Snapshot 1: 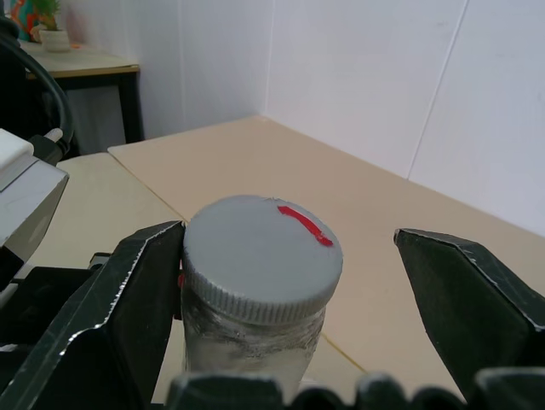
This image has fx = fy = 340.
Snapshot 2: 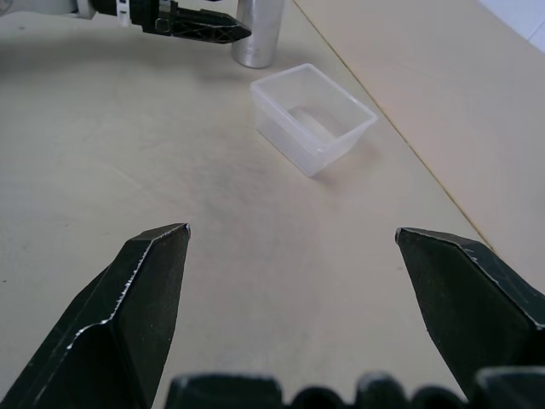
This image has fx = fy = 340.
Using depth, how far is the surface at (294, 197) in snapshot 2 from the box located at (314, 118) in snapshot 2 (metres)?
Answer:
~0.104m.
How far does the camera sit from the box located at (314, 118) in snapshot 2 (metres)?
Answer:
~0.339m.
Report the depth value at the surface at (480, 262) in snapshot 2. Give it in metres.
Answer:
~0.070m.
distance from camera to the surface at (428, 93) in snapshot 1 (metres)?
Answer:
~0.599m.
